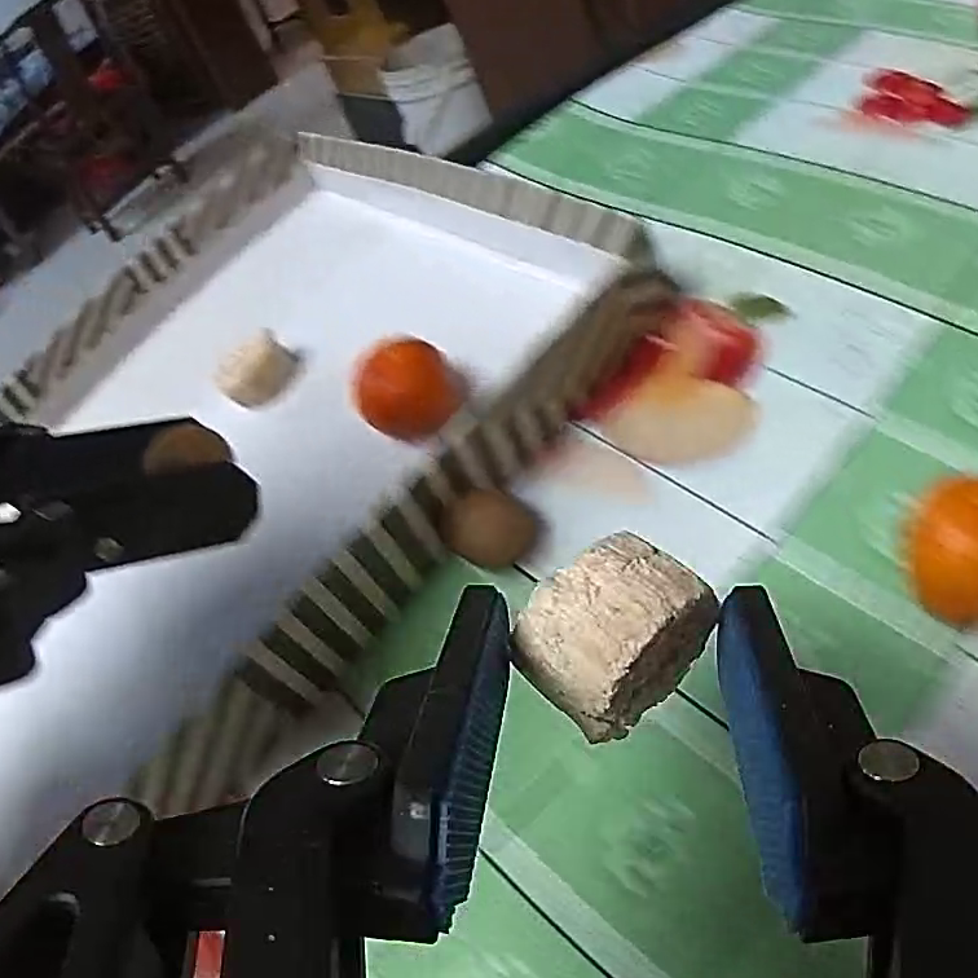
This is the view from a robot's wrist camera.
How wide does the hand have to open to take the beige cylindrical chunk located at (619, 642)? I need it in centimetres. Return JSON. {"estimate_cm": 2.8}
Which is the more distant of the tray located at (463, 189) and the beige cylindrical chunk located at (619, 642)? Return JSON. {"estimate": "tray"}
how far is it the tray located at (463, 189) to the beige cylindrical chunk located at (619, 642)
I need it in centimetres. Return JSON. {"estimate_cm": 23.8}
